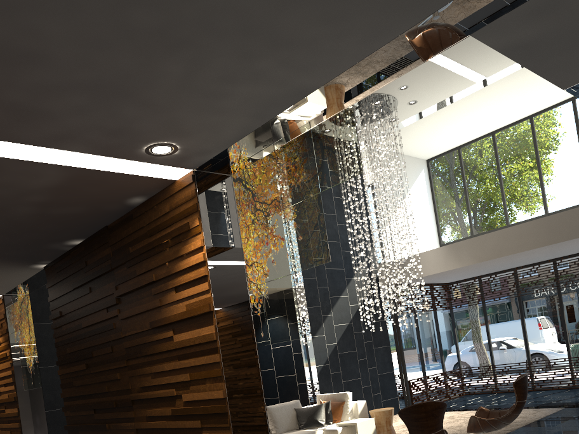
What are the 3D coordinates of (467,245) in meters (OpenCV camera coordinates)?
(3.45, 0.56, 10.75)

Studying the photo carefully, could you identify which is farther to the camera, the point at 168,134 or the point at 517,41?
the point at 168,134

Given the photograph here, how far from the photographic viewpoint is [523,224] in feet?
32.8

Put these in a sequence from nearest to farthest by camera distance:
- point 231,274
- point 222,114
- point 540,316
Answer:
point 222,114
point 231,274
point 540,316

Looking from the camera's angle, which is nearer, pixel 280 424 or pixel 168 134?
pixel 168 134

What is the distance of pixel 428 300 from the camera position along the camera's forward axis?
12.9 meters

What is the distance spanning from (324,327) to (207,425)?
698 centimetres

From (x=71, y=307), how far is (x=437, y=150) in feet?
34.7

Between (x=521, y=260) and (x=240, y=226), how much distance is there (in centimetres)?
785

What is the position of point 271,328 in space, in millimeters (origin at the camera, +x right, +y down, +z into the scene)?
(-166, 998, 4905)

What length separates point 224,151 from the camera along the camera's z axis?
3502 millimetres

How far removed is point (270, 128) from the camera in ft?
10.8

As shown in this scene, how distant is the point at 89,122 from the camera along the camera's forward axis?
290 centimetres

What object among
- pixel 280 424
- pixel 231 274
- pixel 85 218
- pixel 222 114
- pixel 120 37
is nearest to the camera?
pixel 120 37

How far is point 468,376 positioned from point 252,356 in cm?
1070

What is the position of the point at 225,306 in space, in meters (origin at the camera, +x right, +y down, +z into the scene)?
(-0.42, 0.58, 3.55)

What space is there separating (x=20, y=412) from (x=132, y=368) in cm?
313

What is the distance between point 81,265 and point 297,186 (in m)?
2.05

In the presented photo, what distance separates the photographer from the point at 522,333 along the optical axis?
12029 mm

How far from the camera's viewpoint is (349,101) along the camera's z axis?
313cm

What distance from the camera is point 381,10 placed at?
2403 millimetres

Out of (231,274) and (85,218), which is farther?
(85,218)

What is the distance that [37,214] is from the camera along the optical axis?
13.4 ft
